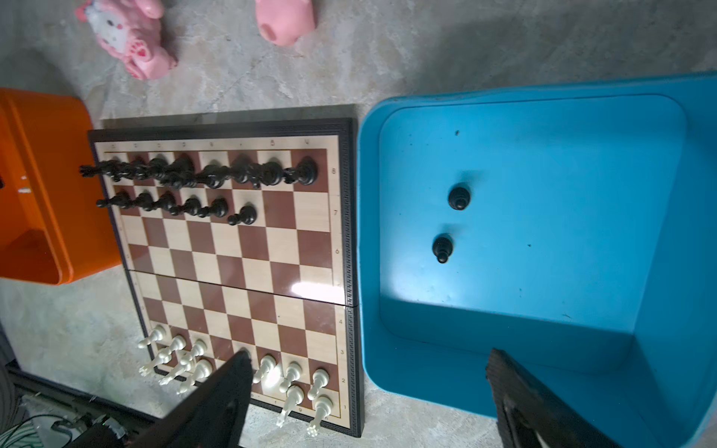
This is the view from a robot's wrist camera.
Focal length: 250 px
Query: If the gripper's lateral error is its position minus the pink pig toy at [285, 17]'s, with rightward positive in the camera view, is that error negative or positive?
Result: positive
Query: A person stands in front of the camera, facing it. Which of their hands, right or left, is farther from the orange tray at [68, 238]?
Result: left
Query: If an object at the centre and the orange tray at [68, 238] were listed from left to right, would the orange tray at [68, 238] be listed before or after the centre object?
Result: before
